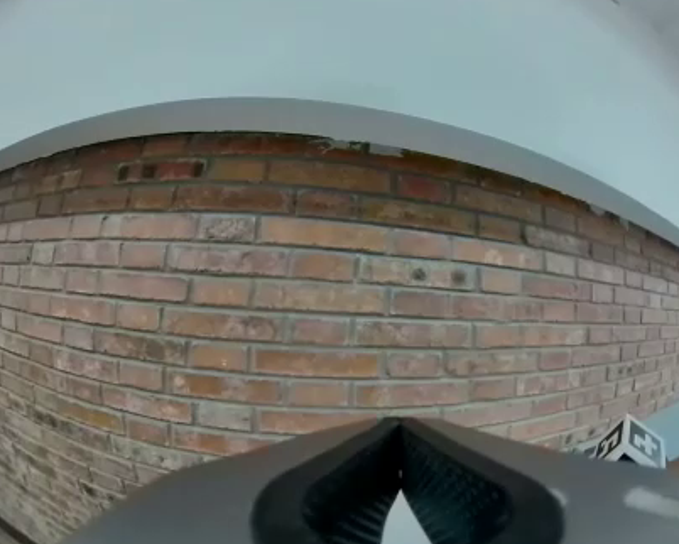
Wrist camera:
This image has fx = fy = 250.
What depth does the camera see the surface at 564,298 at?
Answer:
about 45.7 centimetres
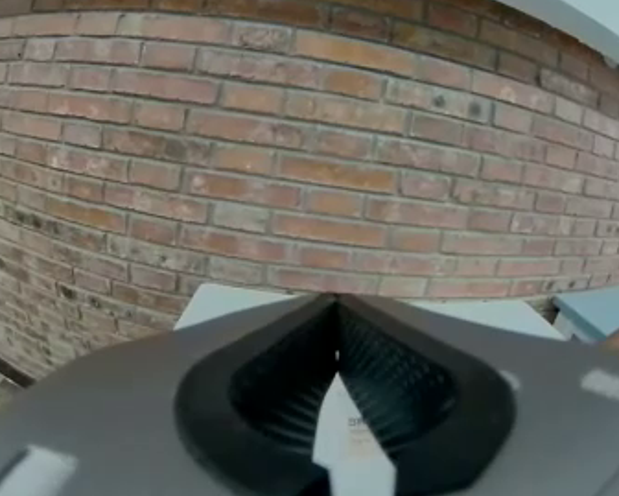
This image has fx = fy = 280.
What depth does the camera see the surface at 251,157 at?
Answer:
about 49.9 centimetres
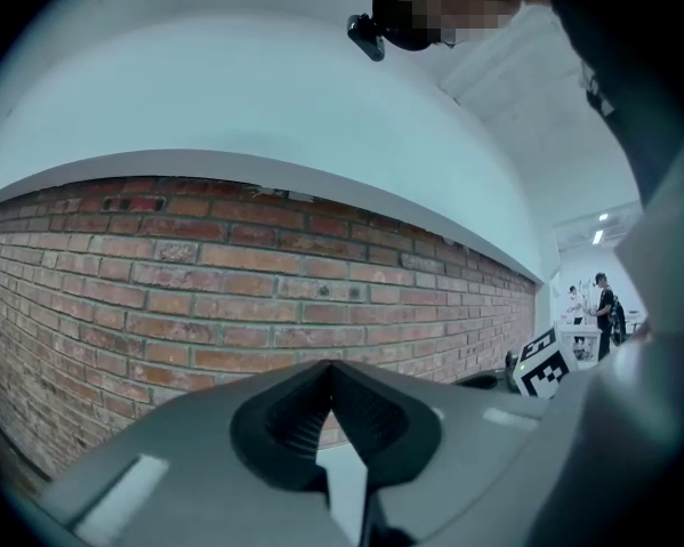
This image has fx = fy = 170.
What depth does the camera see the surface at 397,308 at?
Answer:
about 50.8 centimetres
